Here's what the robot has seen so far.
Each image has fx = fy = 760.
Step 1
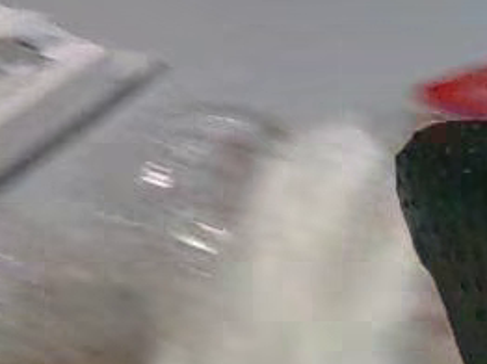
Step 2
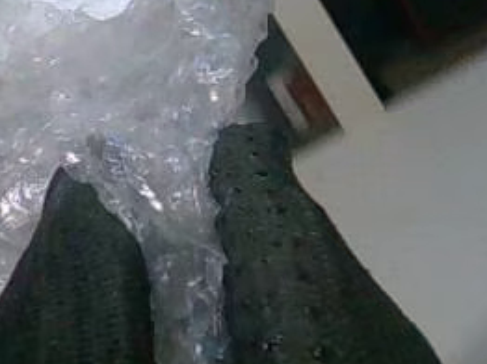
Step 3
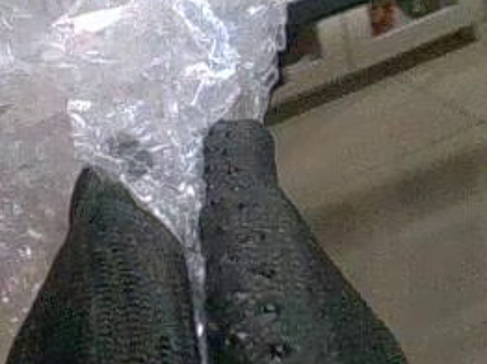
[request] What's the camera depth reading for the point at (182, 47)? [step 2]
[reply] Roughly 4.0 inches
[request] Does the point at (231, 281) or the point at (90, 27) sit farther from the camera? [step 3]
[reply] The point at (90, 27)
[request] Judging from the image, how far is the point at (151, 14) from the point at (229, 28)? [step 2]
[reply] Roughly 0.4 inches
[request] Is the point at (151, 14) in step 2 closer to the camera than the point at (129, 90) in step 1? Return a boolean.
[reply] True
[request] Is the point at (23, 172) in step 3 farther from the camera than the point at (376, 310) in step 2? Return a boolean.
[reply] True
